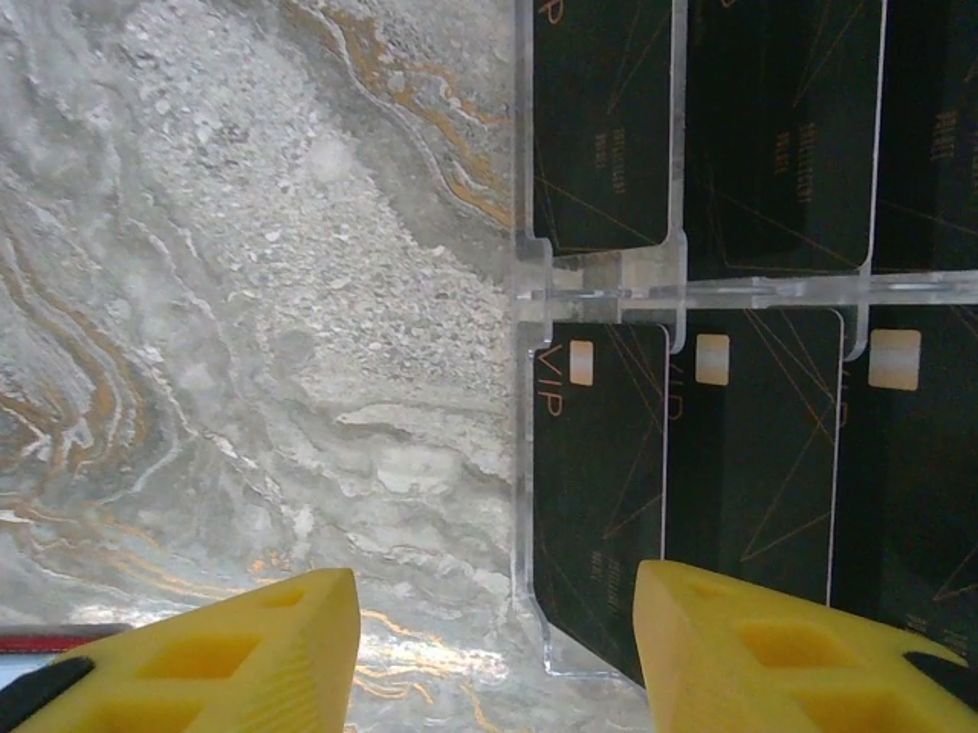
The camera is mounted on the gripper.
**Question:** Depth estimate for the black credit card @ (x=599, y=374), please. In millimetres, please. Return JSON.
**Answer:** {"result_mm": 145}

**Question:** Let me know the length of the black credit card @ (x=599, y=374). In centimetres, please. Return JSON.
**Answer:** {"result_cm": 8.3}

